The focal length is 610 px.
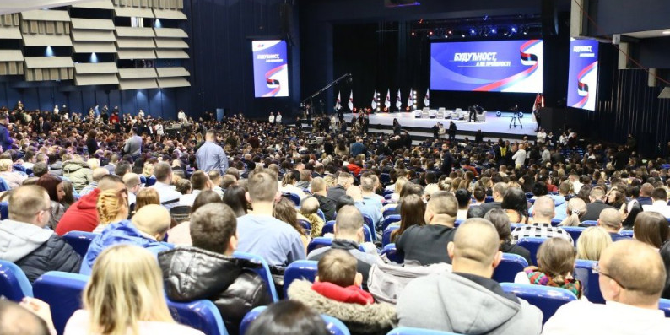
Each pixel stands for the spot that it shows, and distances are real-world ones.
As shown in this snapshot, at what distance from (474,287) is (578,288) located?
107 centimetres

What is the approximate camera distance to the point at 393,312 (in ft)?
8.34

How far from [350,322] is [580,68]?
19.5 meters

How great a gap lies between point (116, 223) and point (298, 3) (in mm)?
25921

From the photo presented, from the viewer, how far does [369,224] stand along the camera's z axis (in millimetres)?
5833

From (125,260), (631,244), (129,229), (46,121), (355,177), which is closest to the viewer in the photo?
(125,260)

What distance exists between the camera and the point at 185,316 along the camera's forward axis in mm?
2512

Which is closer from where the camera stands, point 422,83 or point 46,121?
point 46,121

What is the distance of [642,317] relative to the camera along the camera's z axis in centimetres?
234

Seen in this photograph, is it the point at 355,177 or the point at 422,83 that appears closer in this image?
the point at 355,177

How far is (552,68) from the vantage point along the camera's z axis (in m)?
23.4

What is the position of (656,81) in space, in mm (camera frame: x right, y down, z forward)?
(7818, -2092, 14964)

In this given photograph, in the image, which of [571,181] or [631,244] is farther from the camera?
[571,181]

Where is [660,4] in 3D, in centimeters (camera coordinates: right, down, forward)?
(521, -261, 986)

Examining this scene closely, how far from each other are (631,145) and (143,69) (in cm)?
1962

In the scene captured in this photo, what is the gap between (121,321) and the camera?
1.93 meters

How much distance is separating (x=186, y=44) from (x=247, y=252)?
1031 inches

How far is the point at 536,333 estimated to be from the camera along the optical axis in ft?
7.88

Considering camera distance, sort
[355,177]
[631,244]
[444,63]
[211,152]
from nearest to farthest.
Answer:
[631,244] < [211,152] < [355,177] < [444,63]

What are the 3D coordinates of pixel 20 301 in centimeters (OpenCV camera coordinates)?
(-143, 61, 277)

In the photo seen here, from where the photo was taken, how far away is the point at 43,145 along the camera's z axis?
43.6ft

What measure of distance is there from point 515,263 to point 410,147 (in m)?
16.3

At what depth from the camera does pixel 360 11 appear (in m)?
25.1
